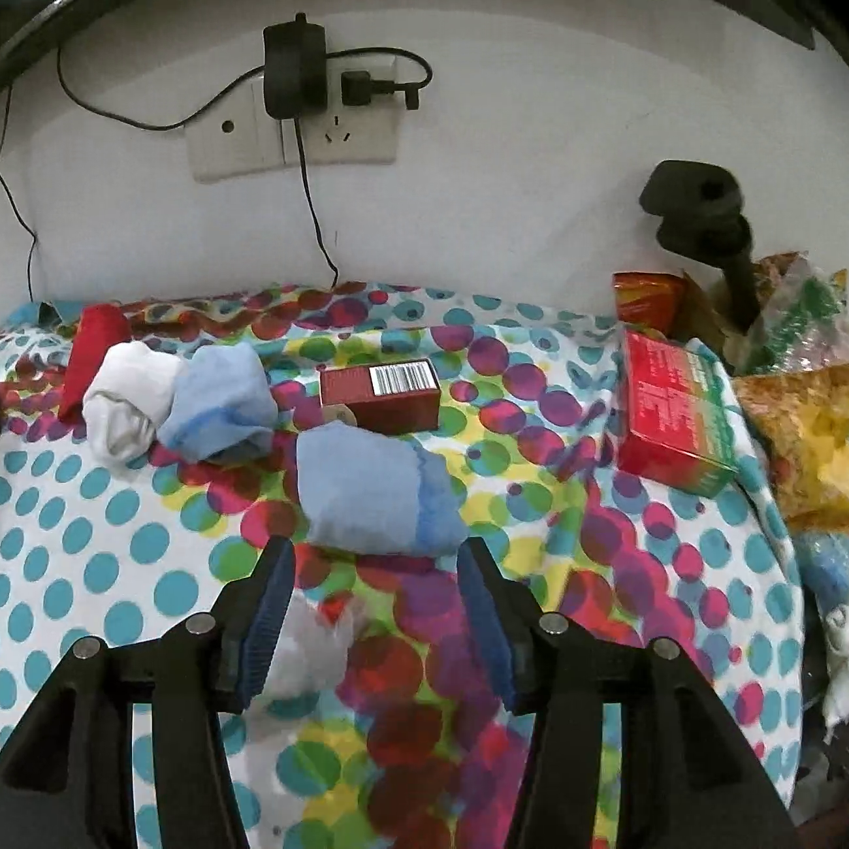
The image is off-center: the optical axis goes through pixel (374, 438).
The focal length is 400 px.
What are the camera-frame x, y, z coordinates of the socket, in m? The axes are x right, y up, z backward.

(-0.061, 0.226, -0.229)

